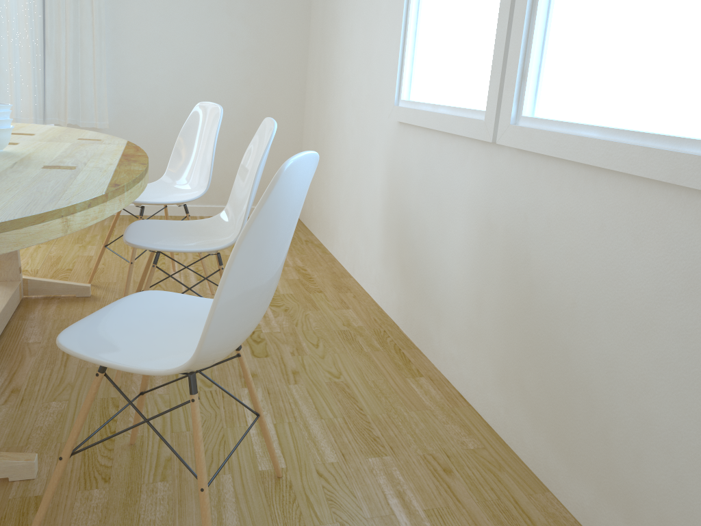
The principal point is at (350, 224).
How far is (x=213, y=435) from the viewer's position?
1788 millimetres

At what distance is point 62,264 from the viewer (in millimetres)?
3174

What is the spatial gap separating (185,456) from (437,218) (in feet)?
4.07

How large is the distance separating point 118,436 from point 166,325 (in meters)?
0.53

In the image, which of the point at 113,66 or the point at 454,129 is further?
the point at 113,66

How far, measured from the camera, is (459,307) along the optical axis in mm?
2175

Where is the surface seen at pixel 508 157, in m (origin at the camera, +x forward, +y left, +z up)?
(1.88, -0.49, 0.21)

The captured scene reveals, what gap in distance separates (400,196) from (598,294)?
4.32 feet

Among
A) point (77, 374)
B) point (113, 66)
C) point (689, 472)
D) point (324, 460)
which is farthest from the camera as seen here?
point (113, 66)

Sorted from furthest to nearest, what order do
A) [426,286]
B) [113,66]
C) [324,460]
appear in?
[113,66] > [426,286] > [324,460]

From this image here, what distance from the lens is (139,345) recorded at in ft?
4.33

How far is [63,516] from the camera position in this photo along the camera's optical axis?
1.42 m

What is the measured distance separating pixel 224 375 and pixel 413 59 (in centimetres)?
152

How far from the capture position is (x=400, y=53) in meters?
2.62

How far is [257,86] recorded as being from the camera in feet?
14.4

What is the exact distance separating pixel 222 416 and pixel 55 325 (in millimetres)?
975

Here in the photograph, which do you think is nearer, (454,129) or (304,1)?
(454,129)

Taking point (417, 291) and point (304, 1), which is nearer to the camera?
point (417, 291)

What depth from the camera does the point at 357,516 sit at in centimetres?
151

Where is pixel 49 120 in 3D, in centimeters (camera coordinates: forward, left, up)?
(395, 196, 68)

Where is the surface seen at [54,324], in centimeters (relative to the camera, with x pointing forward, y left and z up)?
(245, 120, -40)

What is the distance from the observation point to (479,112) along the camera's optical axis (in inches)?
78.6

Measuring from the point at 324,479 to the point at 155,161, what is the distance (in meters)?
3.18
